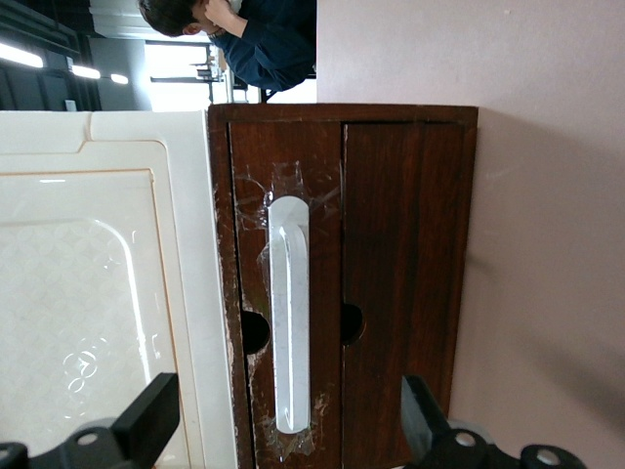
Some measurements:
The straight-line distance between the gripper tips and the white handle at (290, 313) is 10.3 cm.
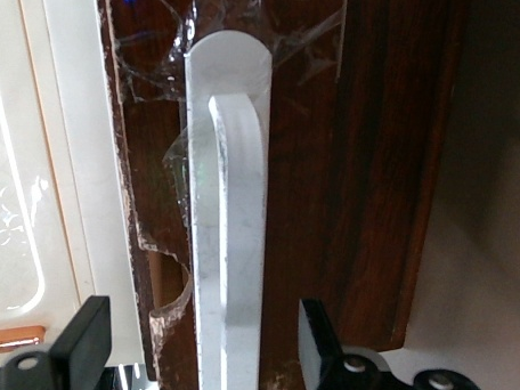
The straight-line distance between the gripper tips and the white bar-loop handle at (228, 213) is 4.0 cm.
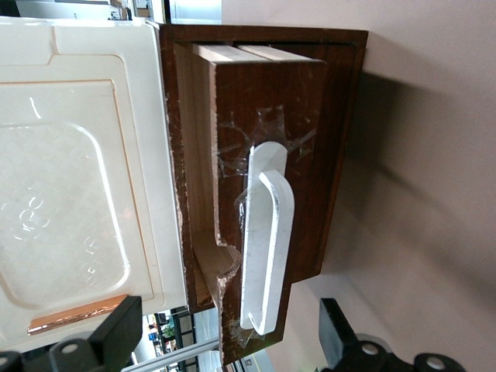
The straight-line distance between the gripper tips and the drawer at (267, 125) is 11.1 cm.
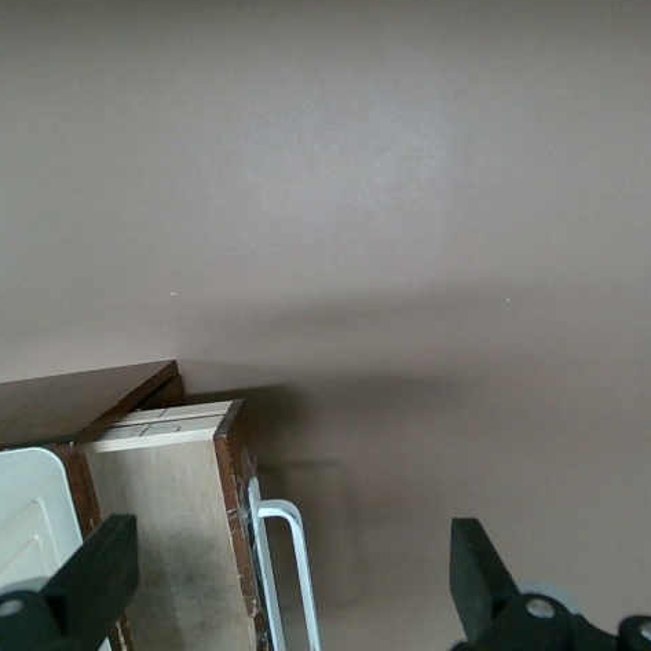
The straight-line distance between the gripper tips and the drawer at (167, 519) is 25.7 cm.
